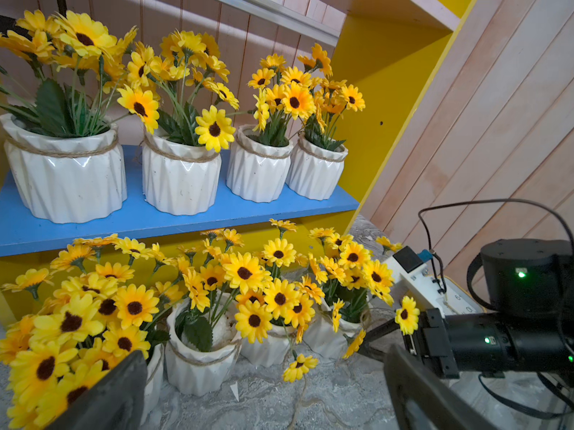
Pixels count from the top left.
Q: Where's the blue board at 19,233 relative to the claw, left or right?
A: Left
Q: The sunflower at 406,318 is to the right of the end effector, true? (Y/N)
A: Y
Q: The sunflower at 406,318 — how far ahead of the fingertips along the approach axis? Roughly is fine.
A: 5 in
Q: Along the direction of approach, how far does the blue board at 19,233 lie ahead of the tips? Roughly is fine.
A: 5 in
